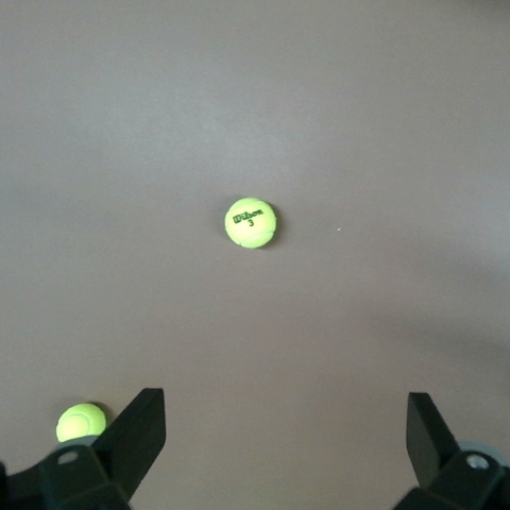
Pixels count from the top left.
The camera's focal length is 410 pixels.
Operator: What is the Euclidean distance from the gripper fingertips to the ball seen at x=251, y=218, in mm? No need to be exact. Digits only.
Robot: 405
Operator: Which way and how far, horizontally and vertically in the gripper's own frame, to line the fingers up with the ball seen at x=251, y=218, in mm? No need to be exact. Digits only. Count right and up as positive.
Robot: -71, 83
